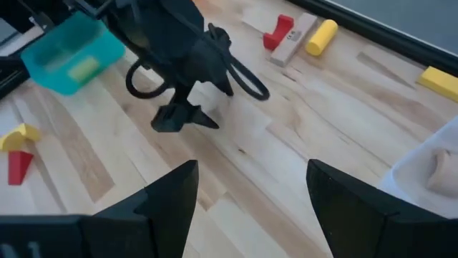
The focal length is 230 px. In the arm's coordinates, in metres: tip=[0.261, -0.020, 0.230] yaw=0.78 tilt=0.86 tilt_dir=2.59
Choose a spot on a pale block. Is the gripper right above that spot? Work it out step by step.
Pale block: pixel (437, 172)
Spot straight below the gripper: (286, 222)
Offset right in the picture ≈ 0.196 m
Offset up in the picture ≈ 0.056 m
Picture right, in the arm's axes = (cos(yaw), sin(yaw)) = (cos(0.78), sin(0.78)) = (0.711, 0.703)
Picture up, in the arm's axes = (-sin(yaw), cos(yaw)) = (-0.703, 0.711)
Move = offset right · picture right + offset up · picture up = 0.196 · (0.711, 0.703) + 0.056 · (-0.703, 0.711) = (0.100, 0.178) m
Goal = tip + move = (0.261, -0.020) + (0.100, 0.178) = (0.361, 0.158) m
Distance to move = √(0.100² + 0.178²) = 0.204 m
Lined up (within 0.02 m)? 0.204 ≥ 0.02, so no
